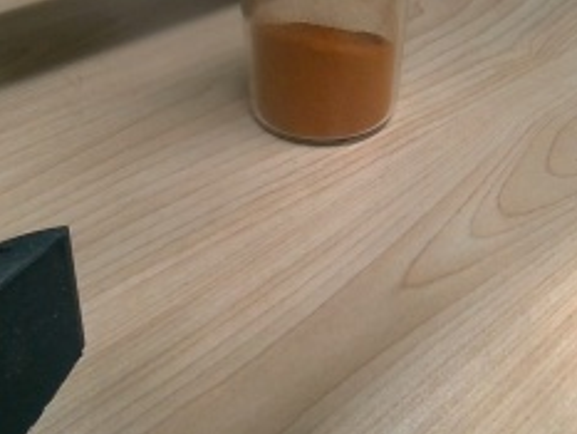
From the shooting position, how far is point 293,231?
14.6 centimetres

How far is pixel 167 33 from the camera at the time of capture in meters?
0.233

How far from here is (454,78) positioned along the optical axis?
20.2 centimetres

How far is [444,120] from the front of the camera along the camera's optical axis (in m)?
0.183

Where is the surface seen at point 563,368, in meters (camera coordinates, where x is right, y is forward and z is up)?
(0.059, 0.116, -0.033)

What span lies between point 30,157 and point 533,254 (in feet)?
0.501

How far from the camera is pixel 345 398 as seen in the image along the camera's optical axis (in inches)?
4.41

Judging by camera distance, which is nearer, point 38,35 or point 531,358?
point 531,358

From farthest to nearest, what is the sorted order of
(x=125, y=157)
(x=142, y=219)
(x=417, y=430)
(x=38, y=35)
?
(x=38, y=35)
(x=125, y=157)
(x=142, y=219)
(x=417, y=430)

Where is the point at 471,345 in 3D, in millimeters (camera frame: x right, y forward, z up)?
(41, 120, -29)

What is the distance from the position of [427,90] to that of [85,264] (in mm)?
132

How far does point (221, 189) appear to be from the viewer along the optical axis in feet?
0.522

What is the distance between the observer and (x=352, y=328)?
124 mm

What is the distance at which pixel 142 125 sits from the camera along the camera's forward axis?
183 millimetres

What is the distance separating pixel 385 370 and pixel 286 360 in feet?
0.071

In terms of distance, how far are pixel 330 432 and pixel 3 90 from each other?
0.175 metres

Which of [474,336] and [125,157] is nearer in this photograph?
[474,336]

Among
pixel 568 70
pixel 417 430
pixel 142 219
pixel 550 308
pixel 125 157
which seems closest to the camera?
pixel 417 430

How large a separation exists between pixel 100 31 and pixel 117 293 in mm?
150

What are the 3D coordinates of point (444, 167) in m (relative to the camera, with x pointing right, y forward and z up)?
(0.048, 0.165, 0.015)

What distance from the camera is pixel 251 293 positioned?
0.432 ft

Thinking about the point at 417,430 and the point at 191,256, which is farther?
the point at 191,256

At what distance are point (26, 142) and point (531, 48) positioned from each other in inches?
7.69
